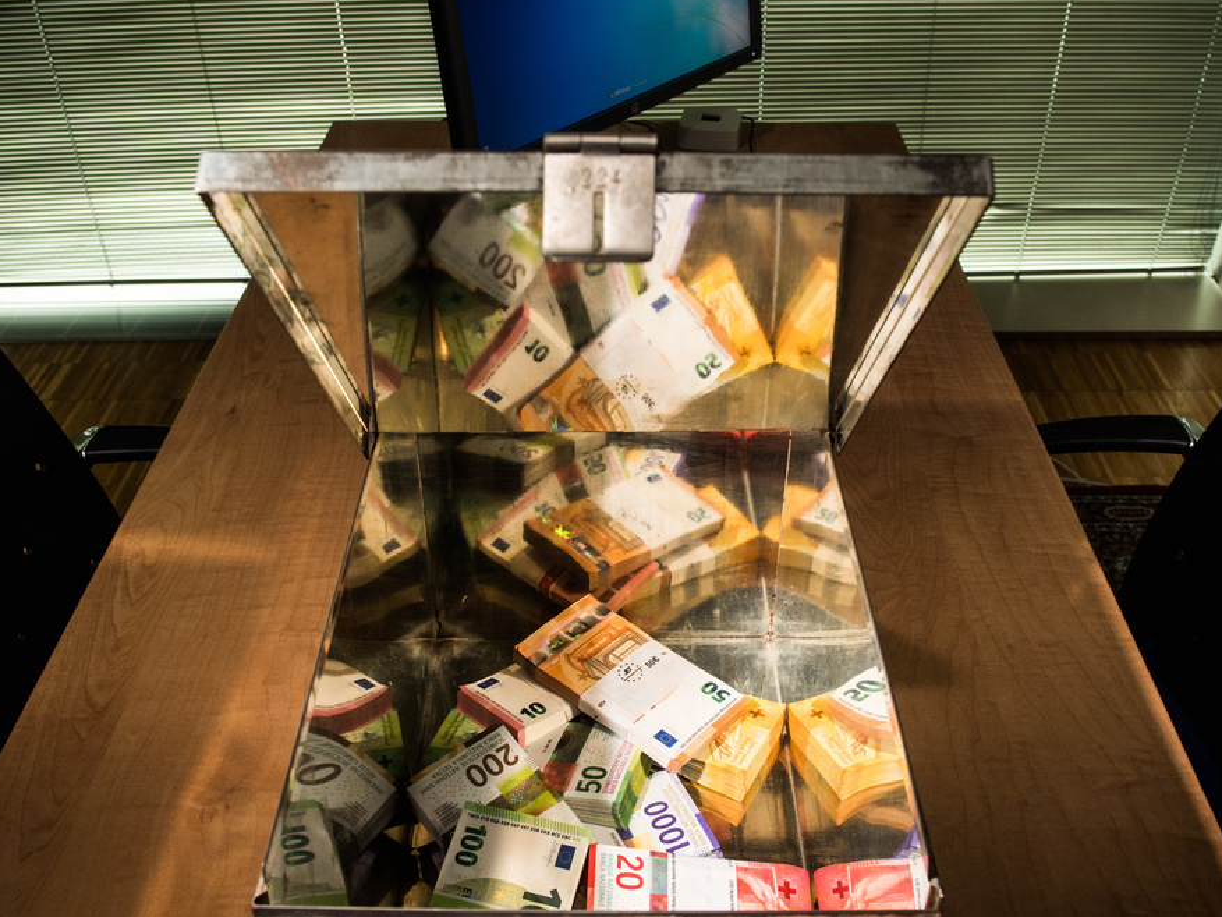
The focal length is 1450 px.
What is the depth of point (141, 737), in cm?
92.3
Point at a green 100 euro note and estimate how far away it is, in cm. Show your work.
Position in the image: (510, 861)
Edges: (442, 868), (585, 857)
Size in pixels = √((585 − 442)² + (868 − 857)²) = 143 px
True size ≈ 8.3 cm
Distance = focal length × true size ÷ size in pixels = 1450 × 8.3 ÷ 143 = 84.2 cm
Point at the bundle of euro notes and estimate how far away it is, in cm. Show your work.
Position in the image: (631, 682)
Edges: (538, 629), (718, 732)
Size in pixels = √((718 − 538)² + (732 − 629)²) = 207 px
True size ≈ 13.6 cm
Distance = focal length × true size ÷ size in pixels = 1450 × 13.6 ÷ 207 = 95.3 cm
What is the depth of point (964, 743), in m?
0.914
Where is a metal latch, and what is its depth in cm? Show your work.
Position in the image: (599, 197)
Edges: (598, 259), (601, 133)
Size in pixels = √((601 − 598)² + (259 − 133)²) = 126 px
True size ≈ 6.4 cm
Distance = focal length × true size ÷ size in pixels = 1450 × 6.4 ÷ 126 = 73.7 cm
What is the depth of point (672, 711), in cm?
93.4
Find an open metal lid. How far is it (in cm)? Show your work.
Position in the image: (599, 282)
Edges: (251, 271), (937, 282)
Size in pixels = √((937 − 251)² + (282 − 271)²) = 686 px
True size ≈ 39.5 cm
Distance = focal length × true size ÷ size in pixels = 1450 × 39.5 ÷ 686 = 83.5 cm
